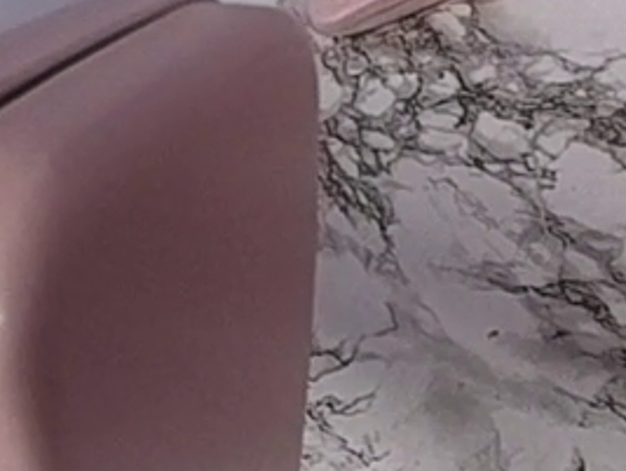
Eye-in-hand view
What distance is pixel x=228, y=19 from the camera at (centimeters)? Depth: 9.9cm.
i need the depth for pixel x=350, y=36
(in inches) Estimated at 20.6in.
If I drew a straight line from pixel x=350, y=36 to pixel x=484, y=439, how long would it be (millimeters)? Somewhere around 290mm.
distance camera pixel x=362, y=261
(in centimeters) About 42.7cm.
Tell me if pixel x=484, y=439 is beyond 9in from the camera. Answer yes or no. yes
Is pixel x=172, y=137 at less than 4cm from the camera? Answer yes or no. no
